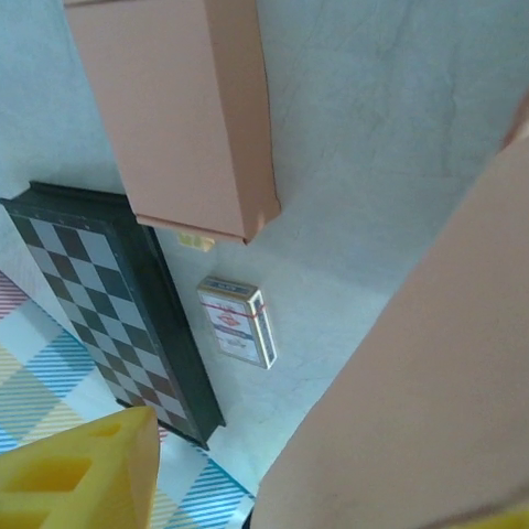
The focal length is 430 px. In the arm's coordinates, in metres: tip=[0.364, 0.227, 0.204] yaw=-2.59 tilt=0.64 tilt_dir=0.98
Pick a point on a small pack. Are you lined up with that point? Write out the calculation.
Small pack: at (237, 322)
Where the gripper would land if lowered straight down: (459, 126)
Offset right in the image ≈ -0.127 m
Offset up in the image ≈ -0.204 m
Image right, in the arm's axes = (cos(yaw), sin(yaw)) = (cos(-2.59), sin(-2.59)) = (-0.852, -0.524)
Image up, in the arm's axes = (-sin(yaw), cos(yaw)) = (0.524, -0.852)
Move = offset right * image right + offset up * image up = -0.127 * (-0.852, -0.524) + (-0.204) * (0.524, -0.852) = (0.001, 0.240) m
Goal = tip + move = (0.364, 0.227) + (0.001, 0.240) = (0.365, 0.467) m
Length of the move = sqrt(0.001^2 + 0.240^2) = 0.240 m
Lined up (within 0.02 m)? 0.240 >= 0.02, so no
